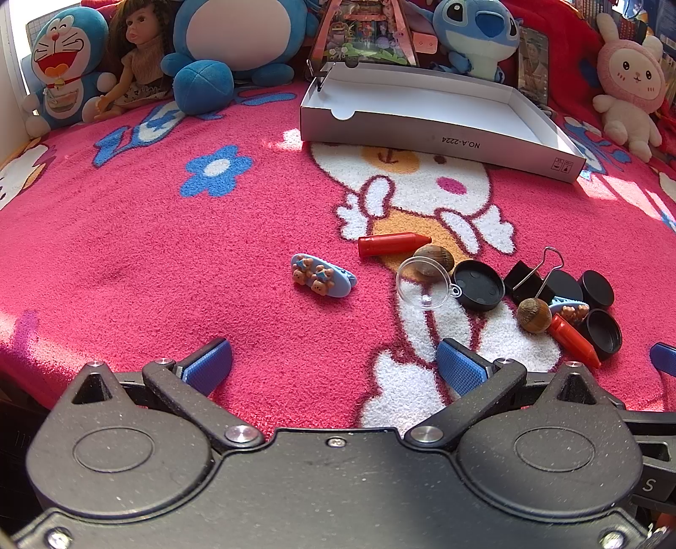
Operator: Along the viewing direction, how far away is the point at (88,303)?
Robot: 161 mm
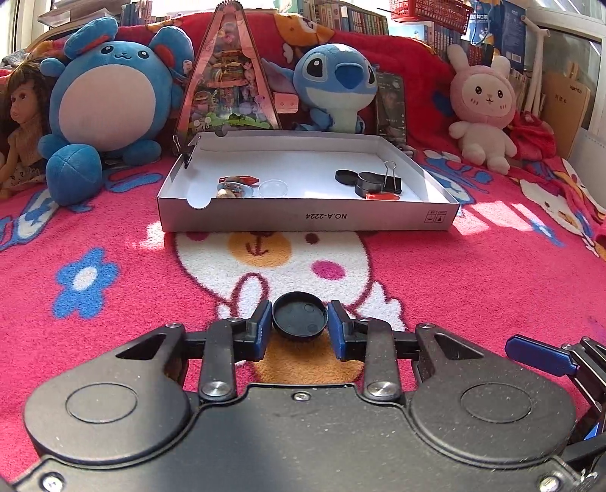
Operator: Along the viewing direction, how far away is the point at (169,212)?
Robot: 221 mm
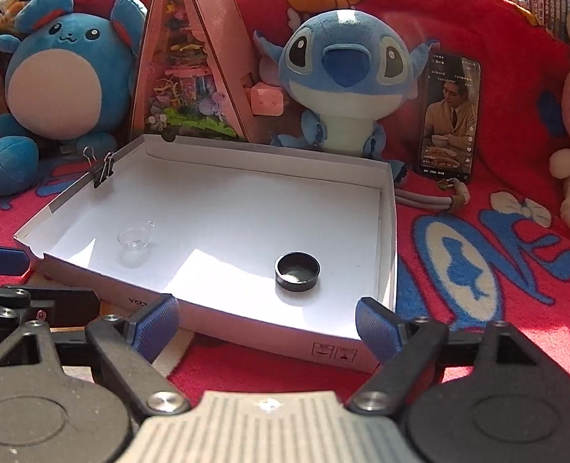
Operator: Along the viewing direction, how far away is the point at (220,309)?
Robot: 204 mm
